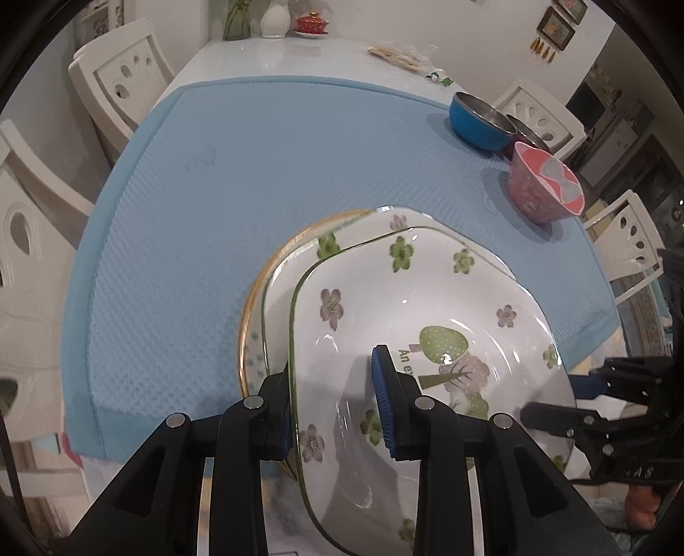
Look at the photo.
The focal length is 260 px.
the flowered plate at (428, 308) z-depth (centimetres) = 15.4
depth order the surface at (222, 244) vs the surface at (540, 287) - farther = surface at (540, 287)
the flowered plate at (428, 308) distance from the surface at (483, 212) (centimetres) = 18.6
